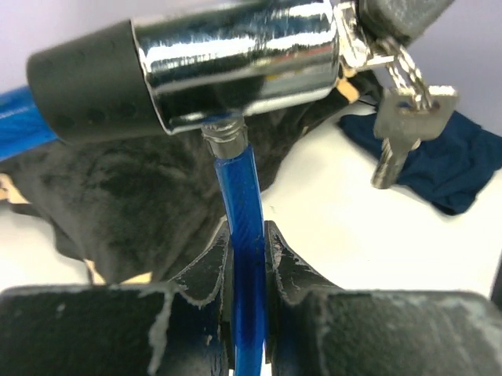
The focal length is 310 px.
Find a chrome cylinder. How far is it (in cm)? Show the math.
Pixel: (245, 59)
Endpoints: (145, 78), (337, 39)
Apparent size = √((337 - 145)² + (78 - 39)²) = 196 px
True size ≈ 3.8 cm
Distance from the camera = focal length × true size / apparent size = 310 × 3.8 / 196 = 6.0 cm
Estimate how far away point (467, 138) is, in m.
0.53
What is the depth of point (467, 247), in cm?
43.9
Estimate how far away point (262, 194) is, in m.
0.51
